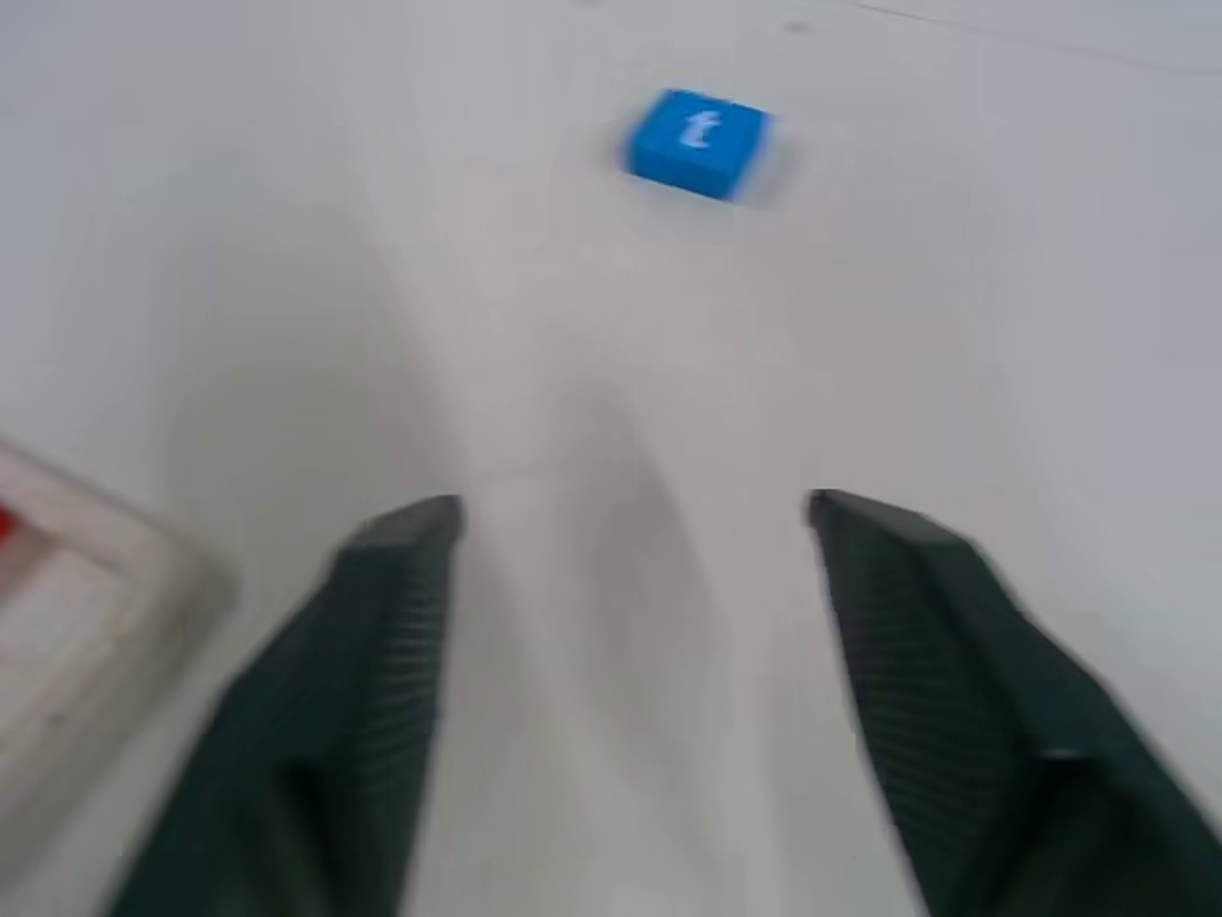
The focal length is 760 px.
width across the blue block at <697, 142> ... 3.1 cm
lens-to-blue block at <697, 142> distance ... 19.8 cm
